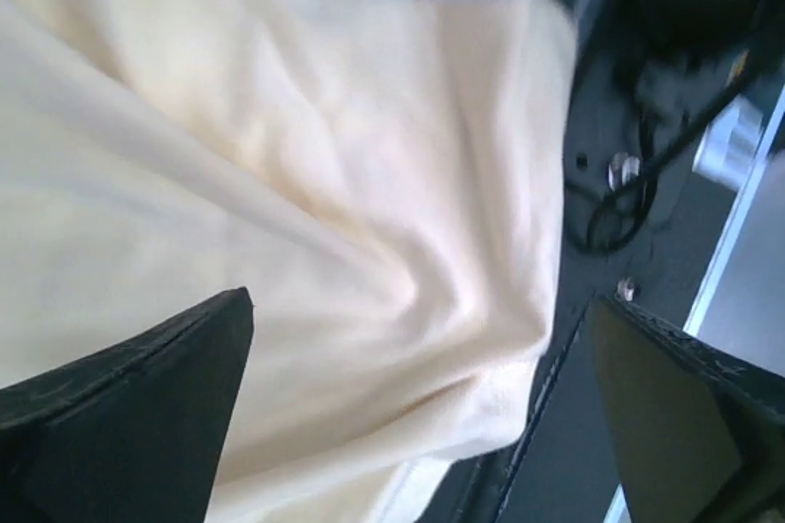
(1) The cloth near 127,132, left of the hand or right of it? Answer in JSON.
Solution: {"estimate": "left"}
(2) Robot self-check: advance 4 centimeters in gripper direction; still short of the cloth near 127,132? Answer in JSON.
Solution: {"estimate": true}
